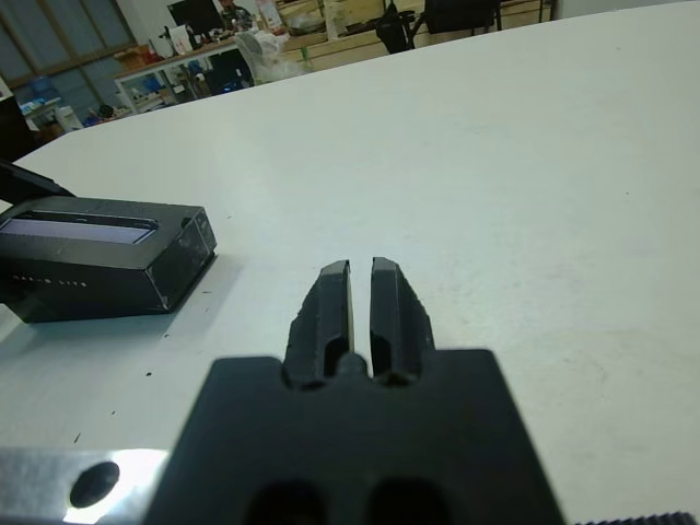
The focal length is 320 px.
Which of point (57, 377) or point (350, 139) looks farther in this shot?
point (350, 139)

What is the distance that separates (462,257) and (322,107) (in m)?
0.341

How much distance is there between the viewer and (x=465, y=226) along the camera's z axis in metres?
0.166

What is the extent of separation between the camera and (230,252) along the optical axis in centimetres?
19.7

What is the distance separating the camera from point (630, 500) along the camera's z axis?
75mm

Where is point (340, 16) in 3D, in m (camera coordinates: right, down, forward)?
(-0.150, -1.920, 2.345)

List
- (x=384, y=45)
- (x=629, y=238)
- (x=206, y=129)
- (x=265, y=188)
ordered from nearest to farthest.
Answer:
(x=629, y=238), (x=265, y=188), (x=206, y=129), (x=384, y=45)

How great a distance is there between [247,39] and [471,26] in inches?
60.97

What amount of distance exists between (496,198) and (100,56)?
17.369 ft

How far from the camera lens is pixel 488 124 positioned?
0.254m

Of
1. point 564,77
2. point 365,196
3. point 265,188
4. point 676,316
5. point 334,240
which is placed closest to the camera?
point 676,316

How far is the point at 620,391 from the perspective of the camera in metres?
0.093

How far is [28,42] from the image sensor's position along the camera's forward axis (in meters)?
3.121

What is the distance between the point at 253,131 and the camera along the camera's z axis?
39.1 centimetres

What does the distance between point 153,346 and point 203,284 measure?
4.0cm

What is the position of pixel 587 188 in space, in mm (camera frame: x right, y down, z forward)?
(116, -47, 166)

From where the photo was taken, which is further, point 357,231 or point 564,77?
point 564,77

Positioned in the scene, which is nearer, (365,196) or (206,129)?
(365,196)

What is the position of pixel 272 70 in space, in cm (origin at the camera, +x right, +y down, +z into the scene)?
(-62.0, -147.4, 227.0)

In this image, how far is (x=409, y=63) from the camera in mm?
475

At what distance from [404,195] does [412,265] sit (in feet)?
0.222

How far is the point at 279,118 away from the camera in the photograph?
0.406 m

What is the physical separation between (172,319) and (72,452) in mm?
64
